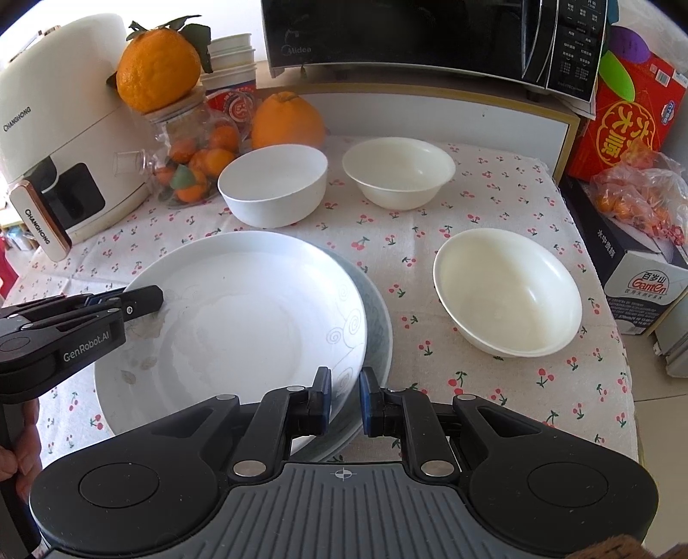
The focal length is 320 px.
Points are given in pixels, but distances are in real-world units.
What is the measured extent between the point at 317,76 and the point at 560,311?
0.450 m

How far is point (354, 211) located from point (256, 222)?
0.323 feet

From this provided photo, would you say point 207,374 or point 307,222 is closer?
point 207,374

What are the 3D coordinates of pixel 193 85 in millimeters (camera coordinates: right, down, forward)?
(-162, -227, 262)

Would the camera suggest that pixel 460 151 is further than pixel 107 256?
Yes

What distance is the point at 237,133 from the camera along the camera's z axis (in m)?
0.334

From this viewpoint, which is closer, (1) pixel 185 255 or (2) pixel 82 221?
(1) pixel 185 255

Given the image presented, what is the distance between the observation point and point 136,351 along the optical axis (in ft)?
0.535

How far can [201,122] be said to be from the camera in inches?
11.55

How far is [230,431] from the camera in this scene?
0.076 meters

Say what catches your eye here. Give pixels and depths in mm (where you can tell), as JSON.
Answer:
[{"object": "white bowl", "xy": [275, 185], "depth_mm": 329}, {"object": "grey plate", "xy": [381, 323]}]

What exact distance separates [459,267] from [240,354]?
16.5 cm

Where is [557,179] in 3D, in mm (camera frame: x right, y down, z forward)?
(358, -199, 428)

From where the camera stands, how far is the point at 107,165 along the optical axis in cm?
28.2

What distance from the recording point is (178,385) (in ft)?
0.550

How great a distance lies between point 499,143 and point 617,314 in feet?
1.405

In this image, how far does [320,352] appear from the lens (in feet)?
0.557

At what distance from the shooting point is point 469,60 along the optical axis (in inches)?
11.58
